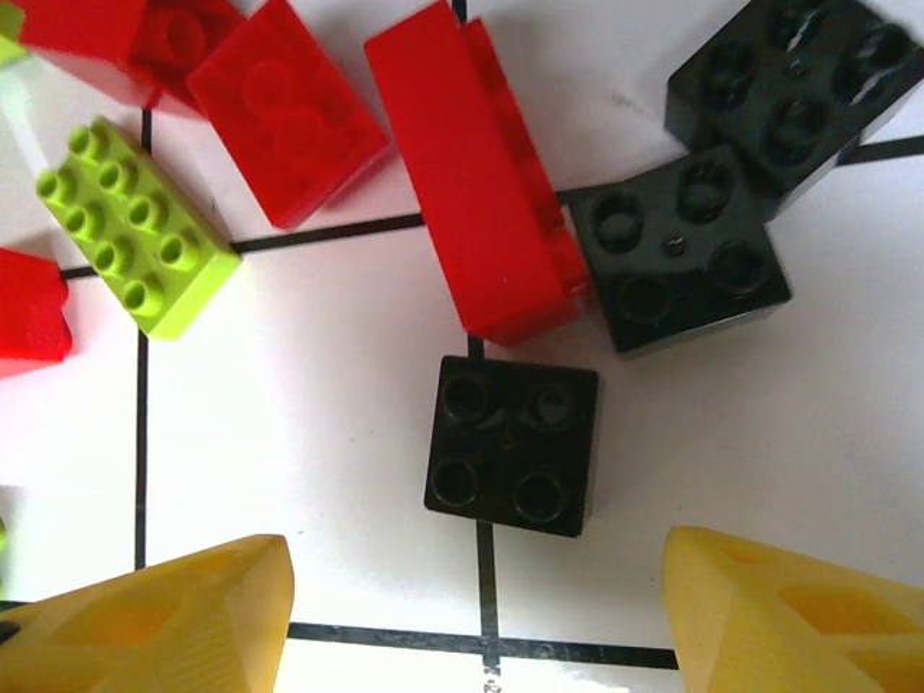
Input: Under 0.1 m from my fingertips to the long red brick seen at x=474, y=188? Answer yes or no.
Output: yes
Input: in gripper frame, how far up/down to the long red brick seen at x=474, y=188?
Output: up 0.053 m
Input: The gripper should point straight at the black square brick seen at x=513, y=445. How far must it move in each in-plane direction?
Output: right 0.008 m; up 0.007 m
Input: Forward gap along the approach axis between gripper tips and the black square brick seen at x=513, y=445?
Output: 0.022 m
